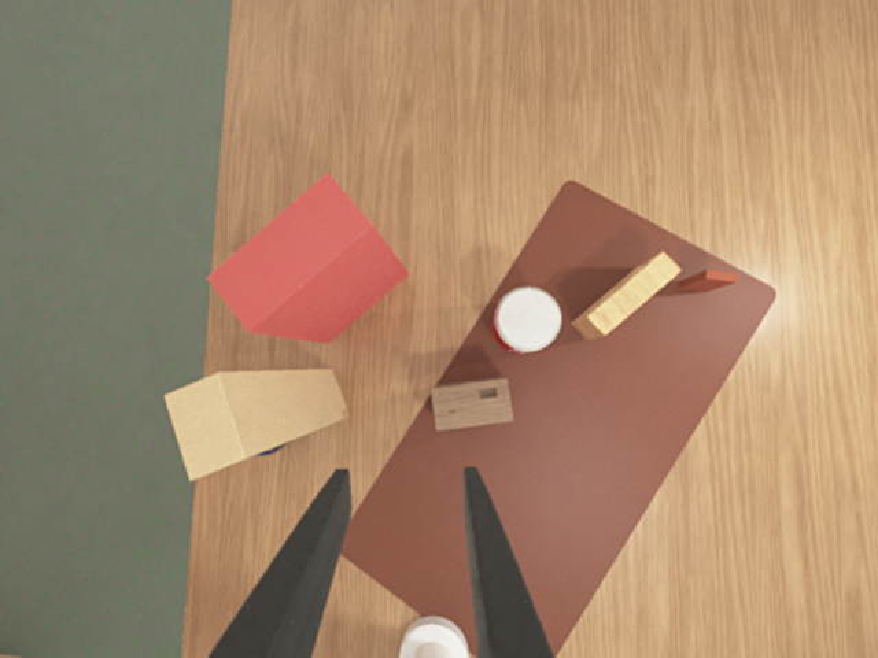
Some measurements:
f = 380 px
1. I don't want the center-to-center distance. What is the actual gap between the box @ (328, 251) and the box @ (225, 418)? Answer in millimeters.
38 millimeters
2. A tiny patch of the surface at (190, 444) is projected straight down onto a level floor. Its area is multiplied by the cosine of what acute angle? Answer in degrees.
0°
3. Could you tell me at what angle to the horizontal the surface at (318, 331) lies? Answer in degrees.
90°
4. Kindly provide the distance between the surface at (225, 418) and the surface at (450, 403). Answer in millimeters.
242 millimeters
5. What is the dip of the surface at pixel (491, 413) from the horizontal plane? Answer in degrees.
0°
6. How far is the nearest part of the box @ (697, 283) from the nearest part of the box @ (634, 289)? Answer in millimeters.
35 millimeters
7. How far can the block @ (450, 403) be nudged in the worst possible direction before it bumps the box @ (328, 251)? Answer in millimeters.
151 millimeters
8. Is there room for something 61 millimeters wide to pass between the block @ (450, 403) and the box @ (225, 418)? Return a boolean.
True
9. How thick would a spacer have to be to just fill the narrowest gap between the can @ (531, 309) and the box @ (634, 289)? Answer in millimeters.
36 millimeters
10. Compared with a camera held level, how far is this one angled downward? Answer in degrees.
82°
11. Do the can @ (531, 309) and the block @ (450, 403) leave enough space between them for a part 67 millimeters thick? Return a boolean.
False
